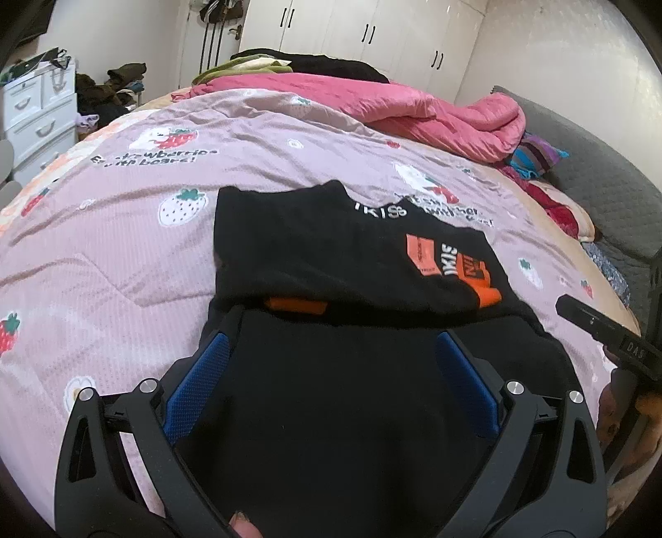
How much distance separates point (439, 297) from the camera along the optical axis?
0.246m

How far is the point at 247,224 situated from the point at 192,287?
88 mm

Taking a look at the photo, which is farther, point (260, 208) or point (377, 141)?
point (377, 141)

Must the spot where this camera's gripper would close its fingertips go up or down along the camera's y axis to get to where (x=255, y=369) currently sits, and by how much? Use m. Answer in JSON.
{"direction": "down", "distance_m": 0.034}

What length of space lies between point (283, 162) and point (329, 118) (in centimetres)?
34.6

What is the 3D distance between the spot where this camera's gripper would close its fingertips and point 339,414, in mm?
64

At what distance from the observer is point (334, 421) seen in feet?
0.456

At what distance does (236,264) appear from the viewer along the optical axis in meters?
0.200

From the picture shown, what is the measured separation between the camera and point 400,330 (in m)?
0.217

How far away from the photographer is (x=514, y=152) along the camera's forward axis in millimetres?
1116

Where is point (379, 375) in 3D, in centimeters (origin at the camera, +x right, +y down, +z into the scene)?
(3.6, 8.2, 17.2)

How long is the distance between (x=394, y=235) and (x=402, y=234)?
1.2cm

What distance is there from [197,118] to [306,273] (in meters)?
0.525

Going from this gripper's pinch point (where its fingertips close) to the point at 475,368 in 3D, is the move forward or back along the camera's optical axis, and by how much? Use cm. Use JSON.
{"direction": "back", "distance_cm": 5.4}

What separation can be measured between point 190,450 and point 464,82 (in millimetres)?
3386

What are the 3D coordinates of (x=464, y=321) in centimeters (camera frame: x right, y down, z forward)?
(14.8, 6.4, 25.0)

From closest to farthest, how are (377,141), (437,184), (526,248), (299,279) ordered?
(299,279), (526,248), (437,184), (377,141)

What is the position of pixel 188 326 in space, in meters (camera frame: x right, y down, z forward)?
(-0.110, 0.049, 0.171)

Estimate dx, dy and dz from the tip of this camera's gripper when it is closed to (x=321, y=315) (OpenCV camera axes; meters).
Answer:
(-0.008, 0.009, 0.078)

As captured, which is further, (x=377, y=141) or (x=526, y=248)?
(x=377, y=141)

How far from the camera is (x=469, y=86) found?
2.033 m

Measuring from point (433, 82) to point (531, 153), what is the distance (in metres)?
1.767

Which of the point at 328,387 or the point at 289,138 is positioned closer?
the point at 328,387

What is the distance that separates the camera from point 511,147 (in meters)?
1.102

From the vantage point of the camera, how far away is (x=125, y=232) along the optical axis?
8.40 inches

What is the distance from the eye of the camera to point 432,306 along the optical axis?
0.233 meters

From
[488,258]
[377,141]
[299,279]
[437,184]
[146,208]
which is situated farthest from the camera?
[377,141]
